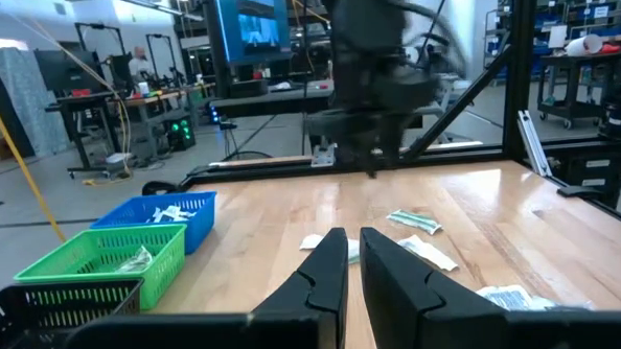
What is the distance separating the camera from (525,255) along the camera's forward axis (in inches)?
15.44

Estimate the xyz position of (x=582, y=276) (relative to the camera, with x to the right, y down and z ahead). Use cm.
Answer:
(28.6, 10.7, 34.3)

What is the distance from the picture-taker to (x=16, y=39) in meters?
4.121

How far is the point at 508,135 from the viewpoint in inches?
28.44

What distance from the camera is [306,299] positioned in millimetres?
61

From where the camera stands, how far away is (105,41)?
4.336m

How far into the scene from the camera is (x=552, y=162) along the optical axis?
2.348 feet

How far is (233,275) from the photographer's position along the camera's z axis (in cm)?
42.4

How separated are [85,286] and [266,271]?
19.1 cm

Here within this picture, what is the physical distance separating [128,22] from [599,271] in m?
5.219

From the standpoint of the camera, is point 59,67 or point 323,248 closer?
point 323,248

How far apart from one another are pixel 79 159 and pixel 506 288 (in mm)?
5575

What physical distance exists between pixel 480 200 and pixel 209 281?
437mm

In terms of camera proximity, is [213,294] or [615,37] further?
[615,37]

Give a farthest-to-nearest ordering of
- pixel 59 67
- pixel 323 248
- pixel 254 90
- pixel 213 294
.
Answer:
1. pixel 59 67
2. pixel 254 90
3. pixel 213 294
4. pixel 323 248

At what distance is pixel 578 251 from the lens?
38.6cm

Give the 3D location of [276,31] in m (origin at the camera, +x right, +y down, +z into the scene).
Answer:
(-0.146, -0.611, 1.462)
